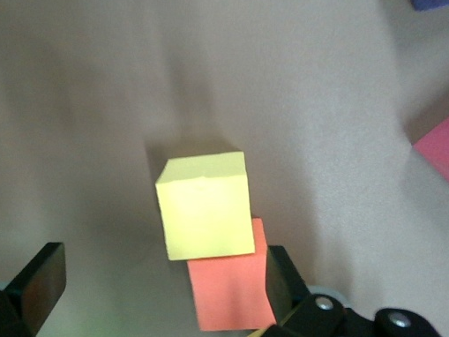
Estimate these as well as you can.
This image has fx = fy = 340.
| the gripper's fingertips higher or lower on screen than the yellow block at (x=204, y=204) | lower |
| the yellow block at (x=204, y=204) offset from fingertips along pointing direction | 6.5 centimetres |
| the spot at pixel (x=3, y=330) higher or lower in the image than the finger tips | lower |
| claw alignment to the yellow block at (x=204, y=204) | right 2.1 centimetres; up 0.9 centimetres |
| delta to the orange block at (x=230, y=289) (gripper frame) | right 4.1 centimetres; down 5.7 centimetres; forward 7.6 centimetres |
